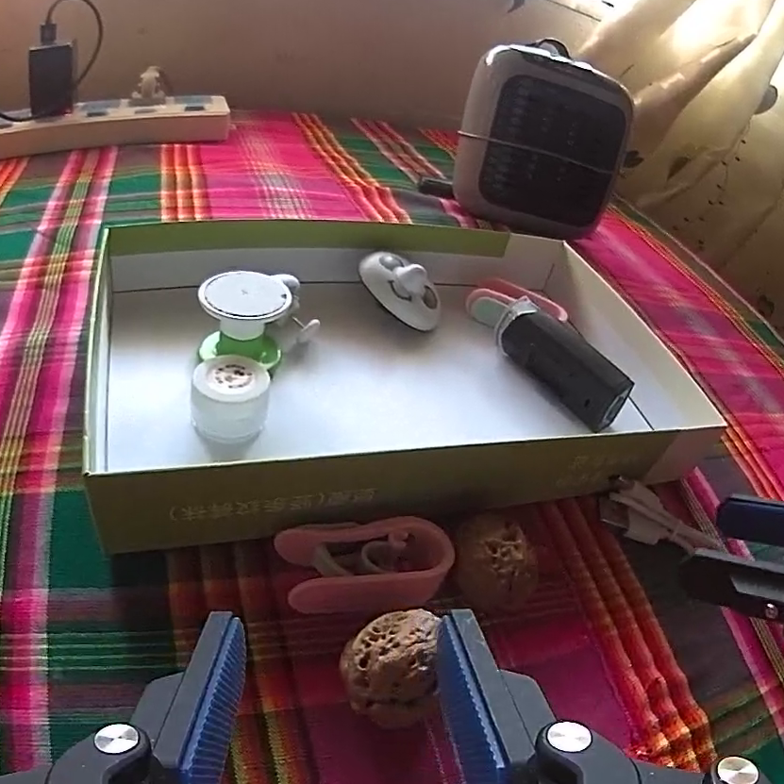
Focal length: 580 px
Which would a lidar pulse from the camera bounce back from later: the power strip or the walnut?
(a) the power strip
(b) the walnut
a
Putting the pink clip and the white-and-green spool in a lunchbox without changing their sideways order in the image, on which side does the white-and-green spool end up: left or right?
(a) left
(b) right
a
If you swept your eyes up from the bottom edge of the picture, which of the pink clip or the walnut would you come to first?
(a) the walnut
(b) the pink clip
a
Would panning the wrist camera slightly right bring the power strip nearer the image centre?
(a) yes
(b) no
b
